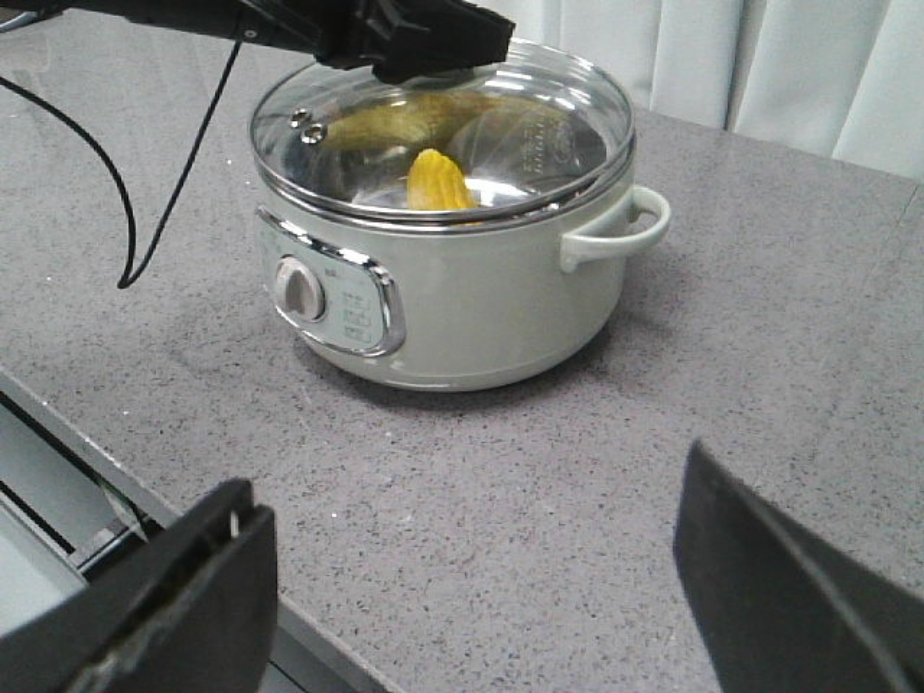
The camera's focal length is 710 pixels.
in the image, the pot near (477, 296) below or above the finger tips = above
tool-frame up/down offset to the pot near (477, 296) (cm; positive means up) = -4.8
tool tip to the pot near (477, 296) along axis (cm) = 27.1
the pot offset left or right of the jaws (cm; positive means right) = 0.6
